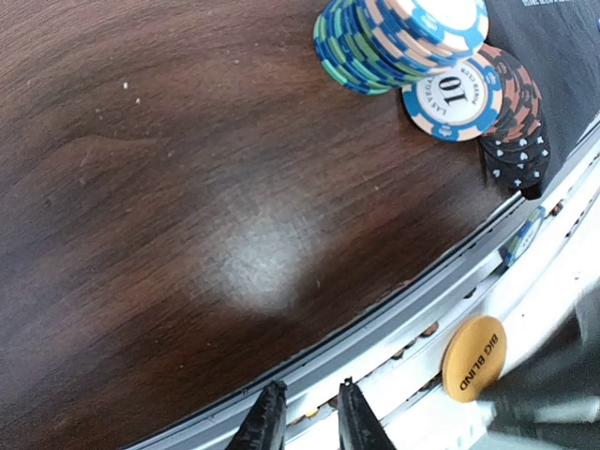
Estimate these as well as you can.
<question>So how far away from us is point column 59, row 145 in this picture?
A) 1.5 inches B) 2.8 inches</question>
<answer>B) 2.8 inches</answer>
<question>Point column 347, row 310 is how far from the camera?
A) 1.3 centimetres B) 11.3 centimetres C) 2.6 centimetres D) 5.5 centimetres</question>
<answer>B) 11.3 centimetres</answer>
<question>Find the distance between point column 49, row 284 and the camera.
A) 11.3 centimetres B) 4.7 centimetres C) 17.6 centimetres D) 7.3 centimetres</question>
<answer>D) 7.3 centimetres</answer>
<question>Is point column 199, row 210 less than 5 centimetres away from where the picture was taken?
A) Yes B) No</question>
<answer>B) No</answer>
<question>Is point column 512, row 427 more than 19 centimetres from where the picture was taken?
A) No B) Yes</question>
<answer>A) No</answer>
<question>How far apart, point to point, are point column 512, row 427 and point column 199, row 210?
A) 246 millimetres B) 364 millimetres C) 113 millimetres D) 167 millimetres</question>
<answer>D) 167 millimetres</answer>
